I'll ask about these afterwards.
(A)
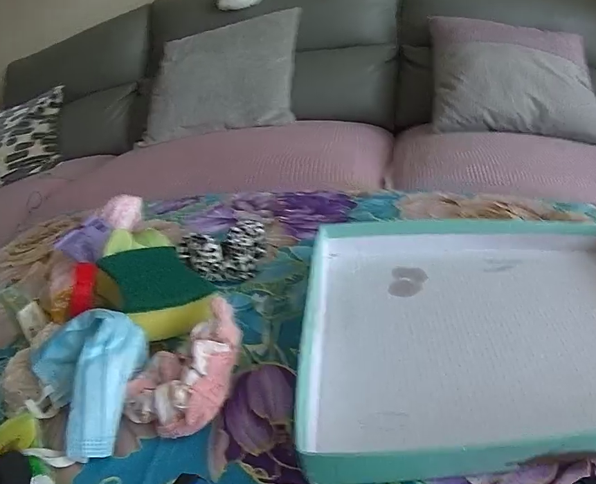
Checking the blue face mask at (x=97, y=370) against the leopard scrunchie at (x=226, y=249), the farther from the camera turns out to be the leopard scrunchie.
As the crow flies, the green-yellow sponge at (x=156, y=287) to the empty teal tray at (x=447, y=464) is 0.225 metres.
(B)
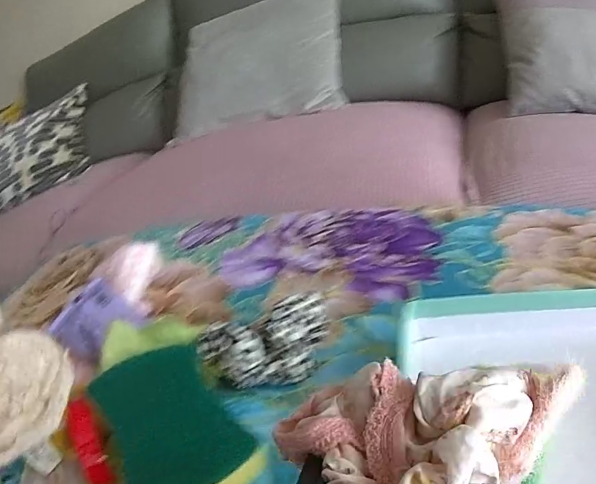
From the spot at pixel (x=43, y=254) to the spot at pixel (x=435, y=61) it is 0.891 metres.
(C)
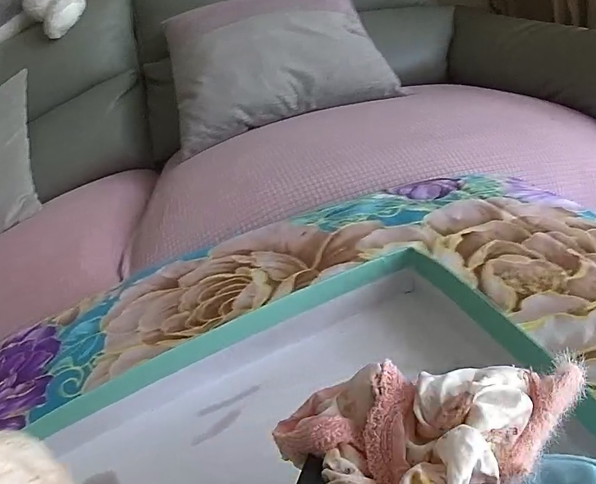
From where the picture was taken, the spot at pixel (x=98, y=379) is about 0.262 metres away.
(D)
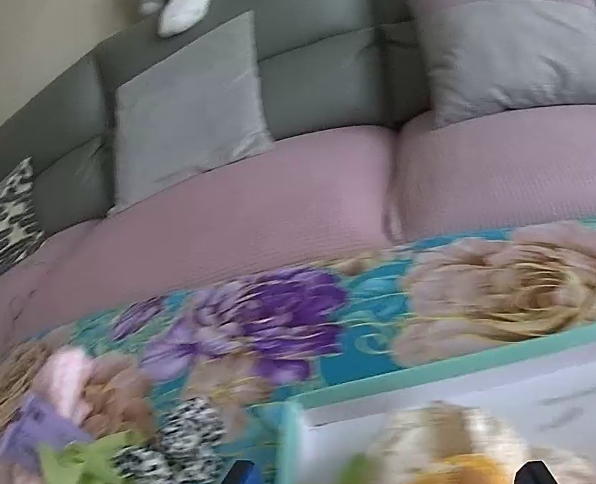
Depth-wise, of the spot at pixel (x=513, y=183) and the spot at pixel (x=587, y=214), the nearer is the spot at pixel (x=587, y=214).
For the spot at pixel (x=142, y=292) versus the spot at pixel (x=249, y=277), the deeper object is the spot at pixel (x=142, y=292).
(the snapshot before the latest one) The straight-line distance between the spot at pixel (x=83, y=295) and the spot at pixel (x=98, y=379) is 0.202 metres.
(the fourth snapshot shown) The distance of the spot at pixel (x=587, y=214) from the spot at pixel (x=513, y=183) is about 0.101 metres.
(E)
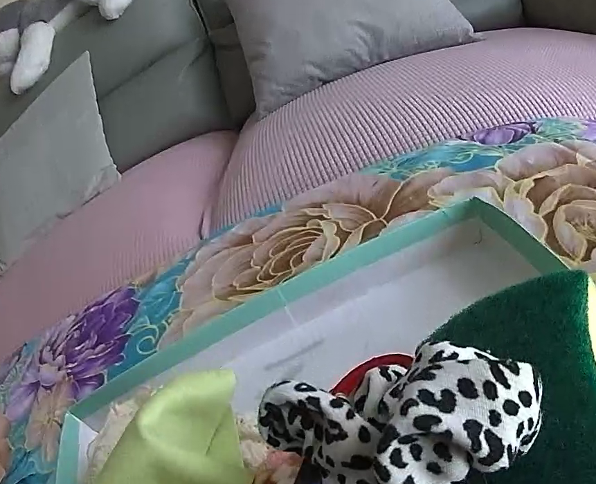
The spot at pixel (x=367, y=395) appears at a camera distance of 0.100 metres.
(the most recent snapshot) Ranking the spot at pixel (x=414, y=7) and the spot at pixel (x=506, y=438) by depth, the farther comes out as the spot at pixel (x=414, y=7).
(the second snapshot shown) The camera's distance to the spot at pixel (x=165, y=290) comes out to 0.394 metres.
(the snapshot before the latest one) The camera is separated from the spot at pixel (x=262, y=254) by 0.491 metres.
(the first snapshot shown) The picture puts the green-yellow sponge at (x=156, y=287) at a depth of 0.295 metres.
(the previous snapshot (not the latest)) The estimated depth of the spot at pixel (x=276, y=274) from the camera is 0.427 metres.
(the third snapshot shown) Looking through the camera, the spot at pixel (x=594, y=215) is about 0.305 metres away.
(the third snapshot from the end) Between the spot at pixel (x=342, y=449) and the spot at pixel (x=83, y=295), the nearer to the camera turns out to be the spot at pixel (x=342, y=449).
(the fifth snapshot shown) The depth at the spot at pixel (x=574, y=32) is 0.607 metres.
